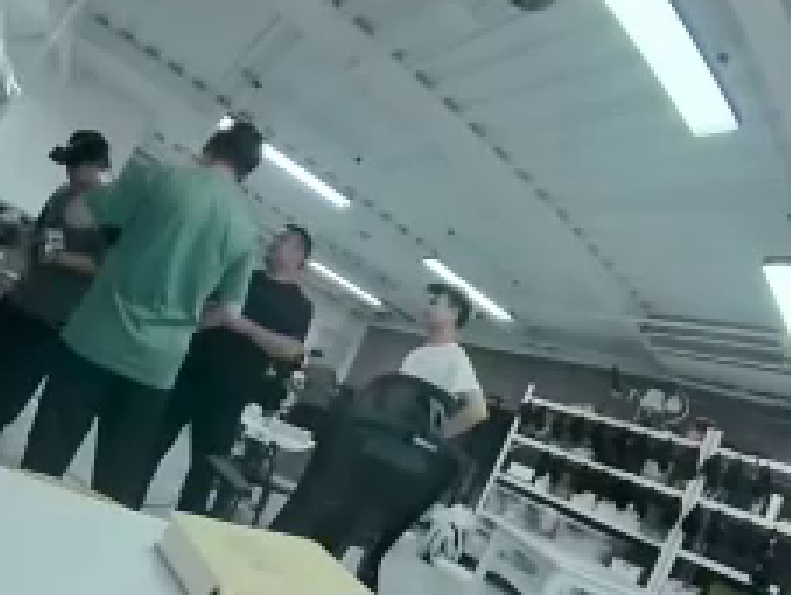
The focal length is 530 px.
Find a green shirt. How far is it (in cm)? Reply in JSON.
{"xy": [183, 250], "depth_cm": 149.1}
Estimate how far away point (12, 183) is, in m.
4.025
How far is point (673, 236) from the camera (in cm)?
327.8
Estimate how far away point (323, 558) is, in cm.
63.6
